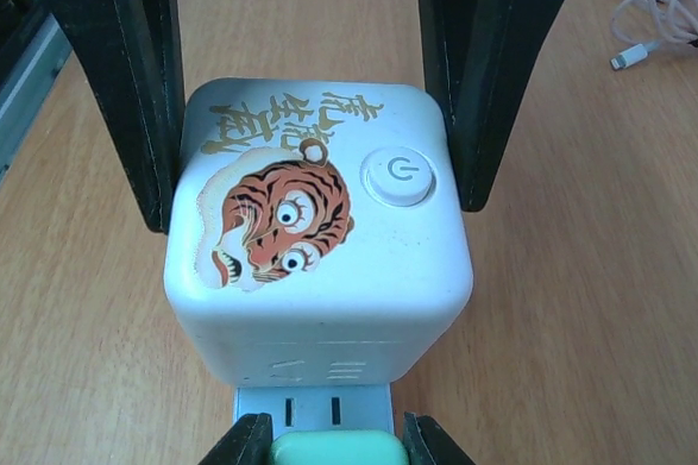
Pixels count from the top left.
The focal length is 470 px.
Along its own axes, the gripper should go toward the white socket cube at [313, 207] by 0 inches left and 2 inches up.
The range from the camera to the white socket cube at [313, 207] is 3 inches.
